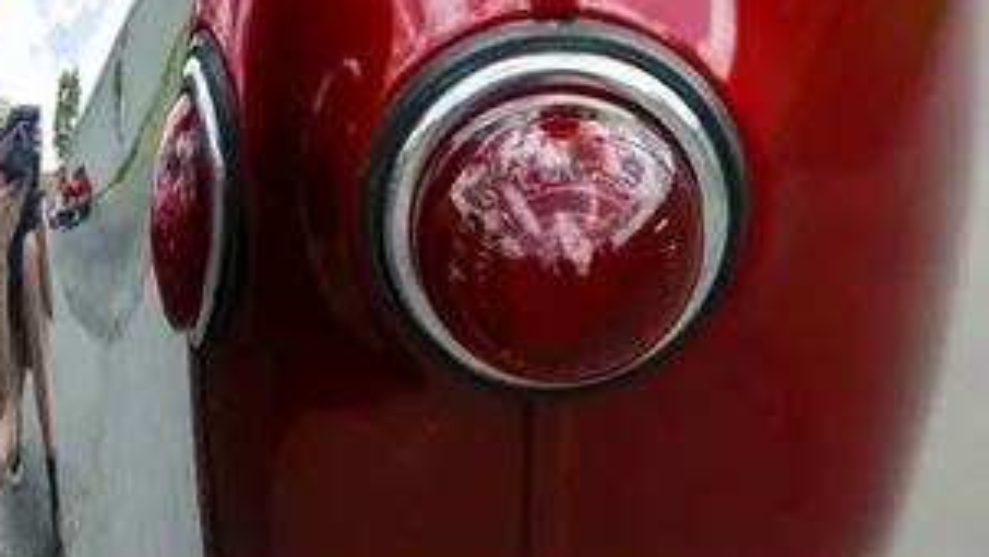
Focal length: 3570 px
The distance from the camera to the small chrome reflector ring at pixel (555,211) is 27.0 in.
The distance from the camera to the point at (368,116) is 27.6 in.
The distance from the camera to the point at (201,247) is 27.3 in.
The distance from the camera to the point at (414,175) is 27.4 in.
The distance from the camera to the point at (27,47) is 25.5 in.
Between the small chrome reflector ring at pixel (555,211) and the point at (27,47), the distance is 4.3 in.
